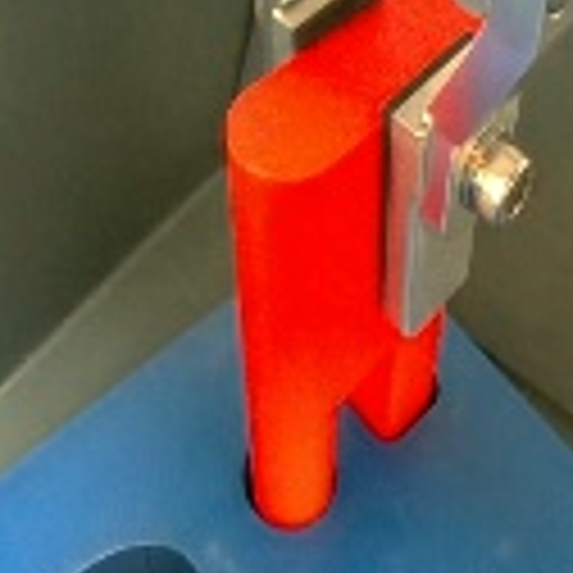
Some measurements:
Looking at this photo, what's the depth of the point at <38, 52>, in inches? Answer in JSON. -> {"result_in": 9.2}
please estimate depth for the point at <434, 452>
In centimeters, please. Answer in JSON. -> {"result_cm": 17.6}
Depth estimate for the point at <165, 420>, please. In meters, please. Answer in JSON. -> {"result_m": 0.183}
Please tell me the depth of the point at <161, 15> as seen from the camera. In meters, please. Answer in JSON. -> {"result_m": 0.265}
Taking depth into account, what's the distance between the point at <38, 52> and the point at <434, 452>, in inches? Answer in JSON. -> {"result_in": 6.1}
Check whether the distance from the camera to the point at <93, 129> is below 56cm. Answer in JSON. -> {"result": true}
